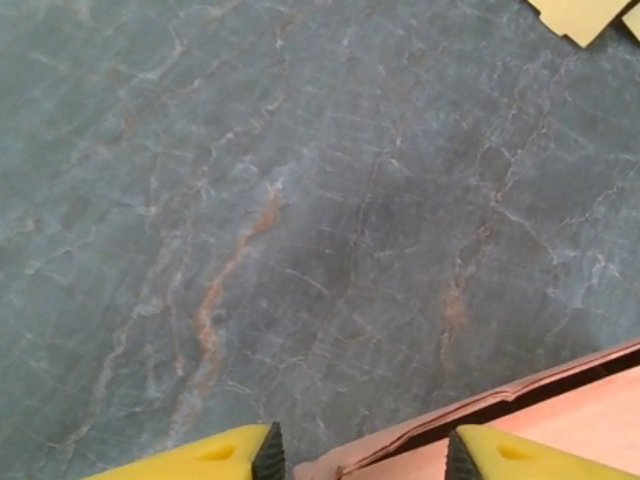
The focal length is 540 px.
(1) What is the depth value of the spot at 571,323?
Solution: ~25.0 centimetres
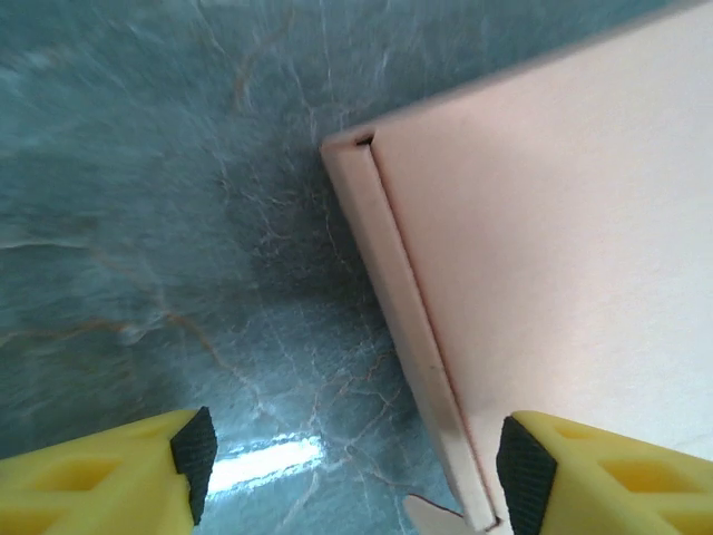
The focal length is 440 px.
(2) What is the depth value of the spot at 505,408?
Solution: ~10.7 centimetres
